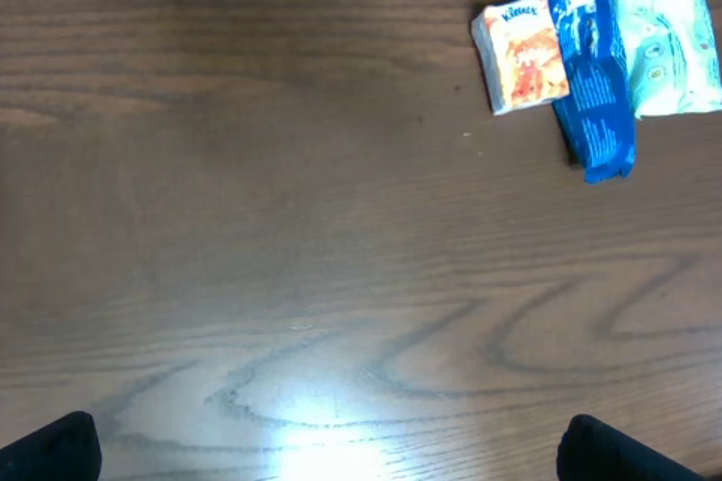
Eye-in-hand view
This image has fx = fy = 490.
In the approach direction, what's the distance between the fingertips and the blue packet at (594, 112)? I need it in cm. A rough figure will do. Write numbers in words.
Thirty-one centimetres.
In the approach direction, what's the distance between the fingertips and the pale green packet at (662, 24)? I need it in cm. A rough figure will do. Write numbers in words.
Thirty-five centimetres.
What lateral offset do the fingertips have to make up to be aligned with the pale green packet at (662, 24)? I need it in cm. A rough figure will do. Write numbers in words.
Right twenty-six centimetres.
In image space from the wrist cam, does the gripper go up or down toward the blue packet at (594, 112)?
Up.
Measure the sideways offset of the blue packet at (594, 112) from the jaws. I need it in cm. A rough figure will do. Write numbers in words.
Right twenty centimetres.
